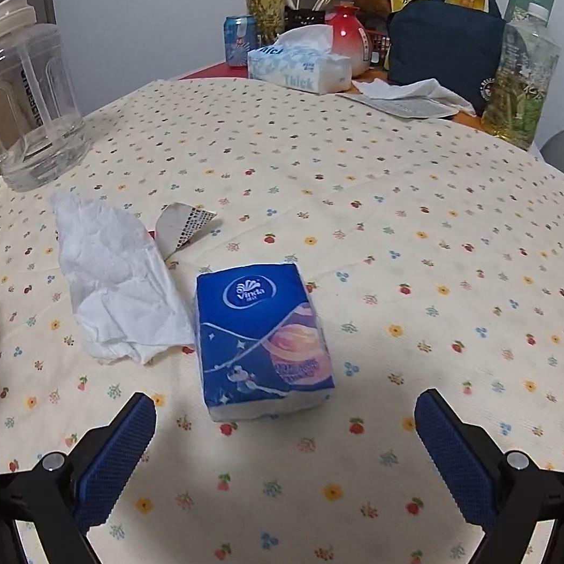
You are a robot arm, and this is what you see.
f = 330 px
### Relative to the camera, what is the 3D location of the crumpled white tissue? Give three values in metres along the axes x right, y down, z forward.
(-0.074, -0.008, 0.135)

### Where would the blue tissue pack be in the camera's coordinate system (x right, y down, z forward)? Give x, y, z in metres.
(-0.009, 0.018, 0.137)

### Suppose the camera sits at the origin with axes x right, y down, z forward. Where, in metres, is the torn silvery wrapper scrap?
(-0.061, -0.045, 0.190)

